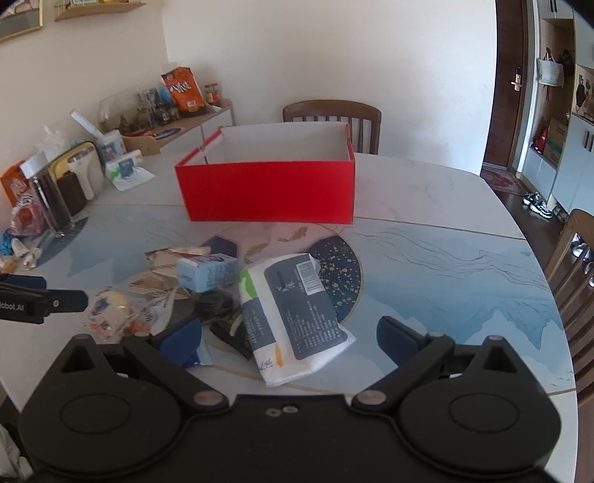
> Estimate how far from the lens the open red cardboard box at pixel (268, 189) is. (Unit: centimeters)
40.3 cm
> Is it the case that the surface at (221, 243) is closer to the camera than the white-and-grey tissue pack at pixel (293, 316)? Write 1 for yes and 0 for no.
0
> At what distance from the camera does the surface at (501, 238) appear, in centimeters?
37.5 cm
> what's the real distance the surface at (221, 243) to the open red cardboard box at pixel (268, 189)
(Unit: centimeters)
11.0 cm
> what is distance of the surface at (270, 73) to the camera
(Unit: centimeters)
110.5 cm
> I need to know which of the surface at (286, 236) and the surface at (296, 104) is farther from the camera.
the surface at (296, 104)
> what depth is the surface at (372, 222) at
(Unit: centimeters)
42.9 cm
